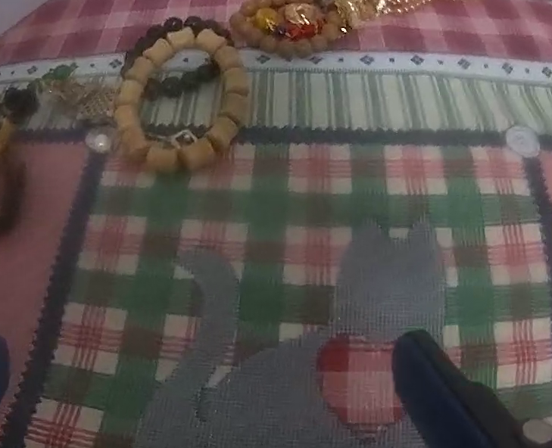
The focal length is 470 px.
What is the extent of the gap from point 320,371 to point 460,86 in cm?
18.8

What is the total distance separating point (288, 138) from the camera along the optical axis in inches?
9.68

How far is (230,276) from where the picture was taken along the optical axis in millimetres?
208

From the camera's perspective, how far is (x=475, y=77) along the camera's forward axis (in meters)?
0.267

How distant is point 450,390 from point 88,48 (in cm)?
30.6

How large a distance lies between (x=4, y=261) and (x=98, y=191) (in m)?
0.064

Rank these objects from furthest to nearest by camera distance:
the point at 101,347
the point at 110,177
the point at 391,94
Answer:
1. the point at 391,94
2. the point at 110,177
3. the point at 101,347

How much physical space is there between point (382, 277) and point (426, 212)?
0.139ft

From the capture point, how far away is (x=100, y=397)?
178 millimetres

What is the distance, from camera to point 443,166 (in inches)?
9.21

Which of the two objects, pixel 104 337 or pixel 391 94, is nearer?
pixel 104 337

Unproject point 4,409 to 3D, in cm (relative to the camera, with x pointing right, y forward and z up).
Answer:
(-11.7, 17.1, -8.7)

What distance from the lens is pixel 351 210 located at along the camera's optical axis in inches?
8.80

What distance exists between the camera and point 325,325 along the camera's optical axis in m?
0.196

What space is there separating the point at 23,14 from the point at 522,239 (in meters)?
0.393

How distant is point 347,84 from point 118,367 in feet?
0.651

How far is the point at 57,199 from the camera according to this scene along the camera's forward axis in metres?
0.230

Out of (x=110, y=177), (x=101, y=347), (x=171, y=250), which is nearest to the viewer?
(x=101, y=347)

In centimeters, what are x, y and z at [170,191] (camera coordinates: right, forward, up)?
(-5.3, 23.1, 1.6)

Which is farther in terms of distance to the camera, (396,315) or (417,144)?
(417,144)

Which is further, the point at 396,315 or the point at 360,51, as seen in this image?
the point at 360,51

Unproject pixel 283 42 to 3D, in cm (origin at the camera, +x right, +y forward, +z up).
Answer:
(0.7, 27.5, 11.3)

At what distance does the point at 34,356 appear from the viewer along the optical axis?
18.7 centimetres
